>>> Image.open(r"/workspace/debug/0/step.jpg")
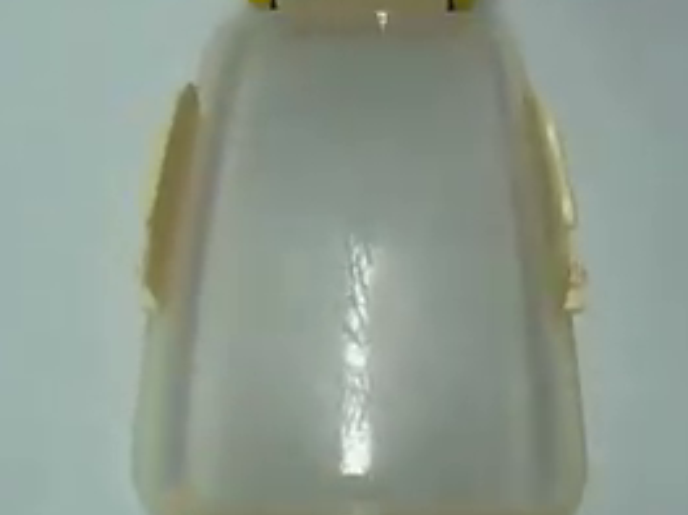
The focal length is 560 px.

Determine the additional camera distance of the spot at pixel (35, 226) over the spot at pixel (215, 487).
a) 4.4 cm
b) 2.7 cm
a)
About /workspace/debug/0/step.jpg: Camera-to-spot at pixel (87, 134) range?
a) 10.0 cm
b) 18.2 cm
b)
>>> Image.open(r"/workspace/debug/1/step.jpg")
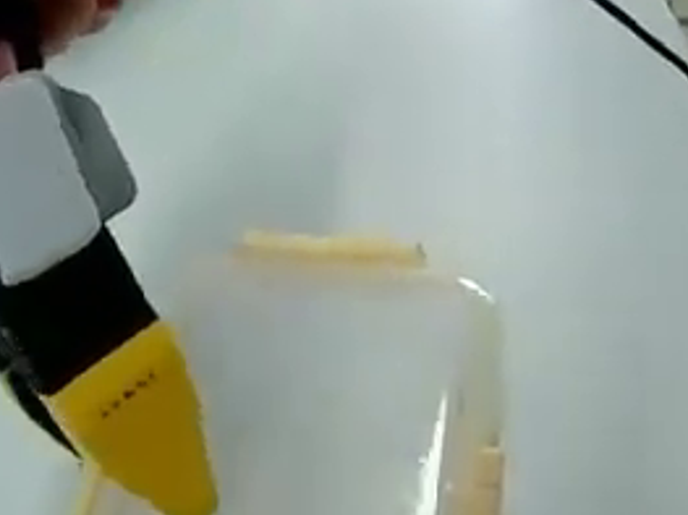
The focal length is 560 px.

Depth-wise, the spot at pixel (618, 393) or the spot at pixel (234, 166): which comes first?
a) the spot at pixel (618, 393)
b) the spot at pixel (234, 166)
a)
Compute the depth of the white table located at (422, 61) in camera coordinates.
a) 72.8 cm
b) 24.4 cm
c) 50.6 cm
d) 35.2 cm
d)
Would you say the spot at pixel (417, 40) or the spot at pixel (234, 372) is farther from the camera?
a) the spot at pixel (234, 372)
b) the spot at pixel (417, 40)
b)
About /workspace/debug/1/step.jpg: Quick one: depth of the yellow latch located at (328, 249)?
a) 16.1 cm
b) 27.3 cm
b)
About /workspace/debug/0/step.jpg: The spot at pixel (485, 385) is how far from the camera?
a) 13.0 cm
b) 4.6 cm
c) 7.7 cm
a)
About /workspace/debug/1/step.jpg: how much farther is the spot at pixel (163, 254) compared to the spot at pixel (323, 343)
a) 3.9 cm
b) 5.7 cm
b)
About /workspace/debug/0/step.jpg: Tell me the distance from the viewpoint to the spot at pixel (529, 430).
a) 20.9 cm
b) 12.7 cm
b)
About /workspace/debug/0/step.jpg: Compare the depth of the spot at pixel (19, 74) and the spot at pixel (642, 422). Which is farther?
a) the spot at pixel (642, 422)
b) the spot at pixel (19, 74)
b)
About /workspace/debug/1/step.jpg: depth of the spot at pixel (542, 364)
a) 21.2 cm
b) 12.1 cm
a)
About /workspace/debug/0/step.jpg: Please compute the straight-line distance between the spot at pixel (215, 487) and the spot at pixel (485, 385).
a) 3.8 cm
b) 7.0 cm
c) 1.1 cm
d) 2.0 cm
b)
